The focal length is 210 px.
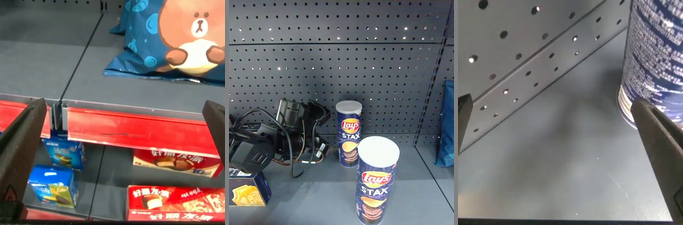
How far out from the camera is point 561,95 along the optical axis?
0.661 ft

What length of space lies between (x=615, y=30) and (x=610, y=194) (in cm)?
15.0

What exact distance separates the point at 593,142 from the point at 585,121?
0.82 inches

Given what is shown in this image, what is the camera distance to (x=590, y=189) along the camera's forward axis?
17.6 cm

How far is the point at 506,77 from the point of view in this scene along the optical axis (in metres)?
0.15

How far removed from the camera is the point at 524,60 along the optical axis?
0.505 ft

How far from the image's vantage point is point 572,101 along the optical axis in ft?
0.66

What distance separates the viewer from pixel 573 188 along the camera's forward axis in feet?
0.58

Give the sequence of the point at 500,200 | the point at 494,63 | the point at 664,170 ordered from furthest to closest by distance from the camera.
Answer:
the point at 500,200 > the point at 494,63 > the point at 664,170

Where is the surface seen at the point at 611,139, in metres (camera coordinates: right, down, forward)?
(0.036, 0.025, 0.193)

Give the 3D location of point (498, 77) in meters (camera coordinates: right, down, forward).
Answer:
(-0.055, -0.027, 0.149)

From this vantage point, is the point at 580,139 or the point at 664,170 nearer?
the point at 664,170

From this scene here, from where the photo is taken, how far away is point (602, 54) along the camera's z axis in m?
0.21

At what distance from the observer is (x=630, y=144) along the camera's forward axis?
19.2cm

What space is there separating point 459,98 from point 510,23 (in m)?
0.06

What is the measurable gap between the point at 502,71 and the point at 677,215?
0.13 metres

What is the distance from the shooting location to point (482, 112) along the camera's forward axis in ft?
0.55

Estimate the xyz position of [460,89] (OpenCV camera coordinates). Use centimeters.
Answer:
(-7.7, -1.7, 13.3)

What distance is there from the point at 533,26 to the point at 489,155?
12.5cm

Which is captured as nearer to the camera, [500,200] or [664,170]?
[664,170]

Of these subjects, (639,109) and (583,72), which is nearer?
(639,109)

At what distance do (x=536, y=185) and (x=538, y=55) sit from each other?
0.11 metres

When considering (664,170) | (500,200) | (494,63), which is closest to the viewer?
(664,170)
